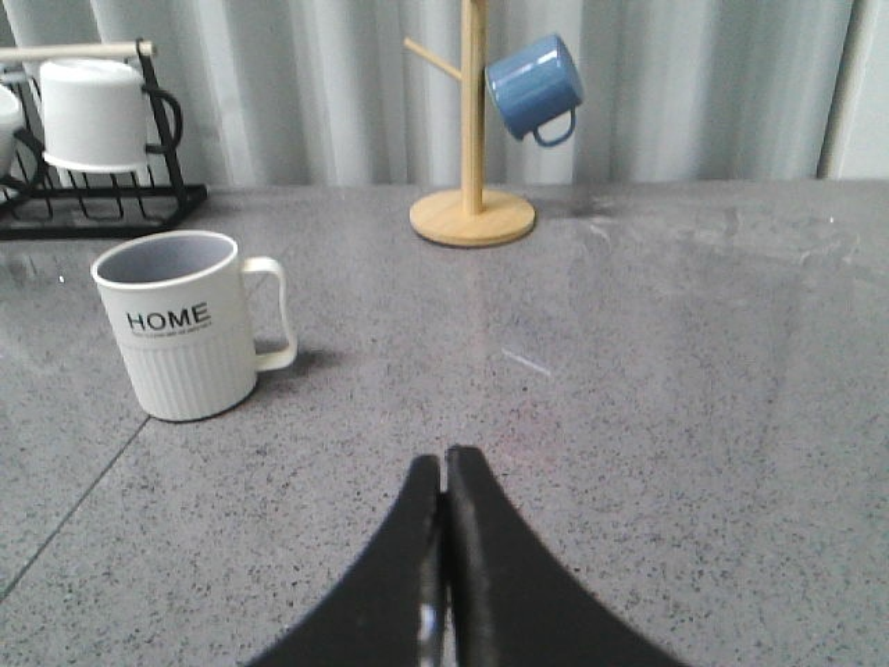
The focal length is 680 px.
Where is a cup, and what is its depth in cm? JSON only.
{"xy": [171, 285], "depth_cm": 38.0}
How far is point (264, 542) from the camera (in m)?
0.34
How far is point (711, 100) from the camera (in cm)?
75.9
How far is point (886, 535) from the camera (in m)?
0.32
